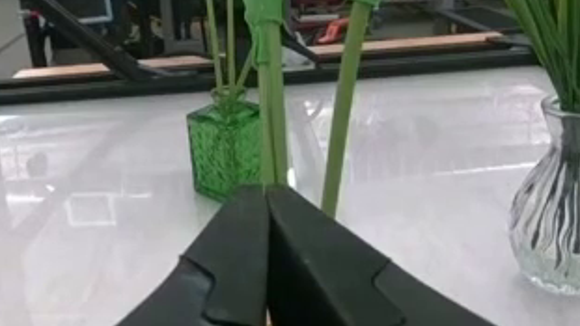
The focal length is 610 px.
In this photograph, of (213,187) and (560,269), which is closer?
(560,269)

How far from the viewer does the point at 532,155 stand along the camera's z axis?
554mm

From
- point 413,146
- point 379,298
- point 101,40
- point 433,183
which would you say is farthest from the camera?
point 101,40

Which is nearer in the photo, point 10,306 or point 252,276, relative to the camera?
point 252,276

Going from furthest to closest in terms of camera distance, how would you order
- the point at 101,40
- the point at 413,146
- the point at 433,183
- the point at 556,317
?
the point at 101,40, the point at 413,146, the point at 433,183, the point at 556,317

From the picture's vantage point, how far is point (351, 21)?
0.165 metres

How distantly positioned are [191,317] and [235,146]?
1.367 feet

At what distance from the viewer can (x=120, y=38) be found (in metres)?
2.886

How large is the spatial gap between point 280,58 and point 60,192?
36.8cm

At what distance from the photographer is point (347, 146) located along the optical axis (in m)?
0.587

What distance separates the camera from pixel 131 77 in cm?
74.0

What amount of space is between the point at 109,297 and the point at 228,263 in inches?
13.21

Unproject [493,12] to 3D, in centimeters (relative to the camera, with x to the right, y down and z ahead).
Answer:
(85.3, -64.8, 263.7)

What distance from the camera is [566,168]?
1.164 feet

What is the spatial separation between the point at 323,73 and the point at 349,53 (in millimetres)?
599

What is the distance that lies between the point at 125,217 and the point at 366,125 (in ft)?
0.888

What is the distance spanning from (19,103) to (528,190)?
0.612 metres

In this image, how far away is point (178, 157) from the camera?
0.572 metres

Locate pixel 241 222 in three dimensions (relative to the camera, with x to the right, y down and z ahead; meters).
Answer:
(-0.007, 0.008, 0.088)

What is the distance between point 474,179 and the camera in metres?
0.518

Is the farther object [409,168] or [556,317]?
[409,168]

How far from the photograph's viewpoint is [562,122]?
0.343m

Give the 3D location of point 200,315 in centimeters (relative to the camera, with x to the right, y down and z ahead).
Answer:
(-0.9, 1.5, 6.2)
